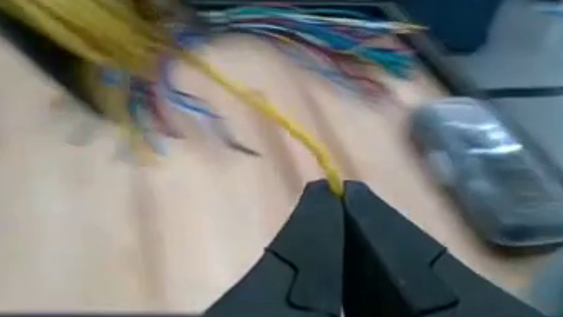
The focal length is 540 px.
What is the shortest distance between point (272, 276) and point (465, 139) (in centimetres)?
37.3

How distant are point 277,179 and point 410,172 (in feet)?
0.353

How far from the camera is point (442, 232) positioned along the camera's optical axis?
1.246ft

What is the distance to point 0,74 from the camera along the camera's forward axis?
0.447 meters

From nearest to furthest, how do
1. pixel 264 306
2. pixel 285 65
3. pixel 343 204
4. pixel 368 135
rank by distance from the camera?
pixel 264 306, pixel 343 204, pixel 368 135, pixel 285 65

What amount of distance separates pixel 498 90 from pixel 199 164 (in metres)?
1.919

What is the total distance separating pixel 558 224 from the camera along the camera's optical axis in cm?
36.2

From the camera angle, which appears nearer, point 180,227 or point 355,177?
point 180,227

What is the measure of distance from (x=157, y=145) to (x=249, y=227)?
0.102m

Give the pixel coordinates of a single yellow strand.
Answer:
[285,124]

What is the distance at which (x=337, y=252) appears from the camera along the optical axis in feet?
0.243

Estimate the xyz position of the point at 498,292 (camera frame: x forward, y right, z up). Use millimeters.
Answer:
(65, 26, -16)

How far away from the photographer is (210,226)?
0.355m

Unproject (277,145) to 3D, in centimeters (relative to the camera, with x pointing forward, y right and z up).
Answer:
(42.7, -0.3, 1.0)

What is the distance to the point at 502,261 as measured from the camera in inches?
14.42

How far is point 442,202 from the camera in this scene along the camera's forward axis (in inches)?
15.84

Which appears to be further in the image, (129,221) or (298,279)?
(129,221)

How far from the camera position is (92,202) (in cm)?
35.6
